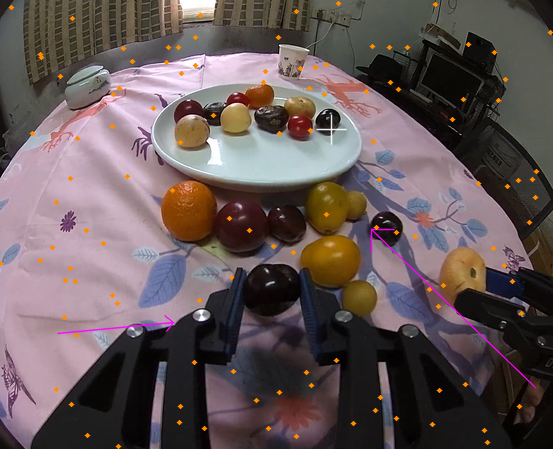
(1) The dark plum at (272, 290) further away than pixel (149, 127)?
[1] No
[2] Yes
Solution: 1
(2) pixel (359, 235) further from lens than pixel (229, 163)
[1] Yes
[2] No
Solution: 2
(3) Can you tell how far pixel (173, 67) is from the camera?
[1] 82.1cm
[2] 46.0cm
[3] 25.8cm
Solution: 2
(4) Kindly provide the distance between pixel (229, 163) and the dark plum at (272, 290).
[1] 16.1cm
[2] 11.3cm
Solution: 1
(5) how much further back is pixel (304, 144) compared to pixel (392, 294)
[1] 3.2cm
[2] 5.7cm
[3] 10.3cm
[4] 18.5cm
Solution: 3
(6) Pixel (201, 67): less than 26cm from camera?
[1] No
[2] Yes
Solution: 1
